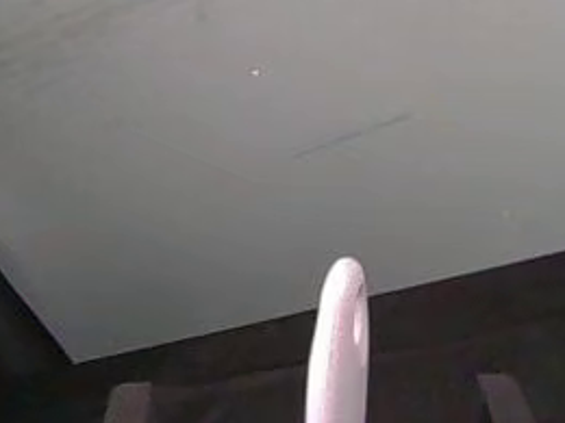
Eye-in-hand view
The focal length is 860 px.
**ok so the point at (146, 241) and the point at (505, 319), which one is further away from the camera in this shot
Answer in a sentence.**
As for the point at (146, 241) and the point at (505, 319), the farther away is the point at (146, 241).

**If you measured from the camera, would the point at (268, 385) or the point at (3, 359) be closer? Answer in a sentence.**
The point at (268, 385) and the point at (3, 359) differ in depth, and the closer of them is the point at (268, 385).

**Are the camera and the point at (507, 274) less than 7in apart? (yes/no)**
No.

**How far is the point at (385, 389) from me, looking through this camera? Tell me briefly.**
The point at (385, 389) sits 16.5in from the camera.

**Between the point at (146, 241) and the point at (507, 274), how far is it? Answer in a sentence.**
In the real scene, the point at (507, 274) and the point at (146, 241) are separated by 21.7in, point to point.

